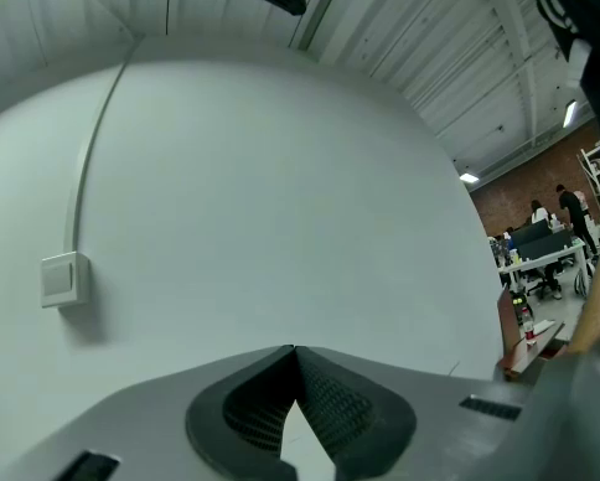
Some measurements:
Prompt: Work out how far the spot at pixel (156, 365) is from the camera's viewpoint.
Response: 0.230 meters

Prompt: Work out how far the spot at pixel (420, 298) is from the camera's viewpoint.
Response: 0.527 meters

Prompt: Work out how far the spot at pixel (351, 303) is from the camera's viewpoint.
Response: 0.417 meters

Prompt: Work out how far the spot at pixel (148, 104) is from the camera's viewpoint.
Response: 0.400 meters

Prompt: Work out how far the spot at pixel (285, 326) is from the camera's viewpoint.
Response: 0.341 meters

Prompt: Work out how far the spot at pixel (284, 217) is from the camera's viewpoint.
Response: 0.433 meters

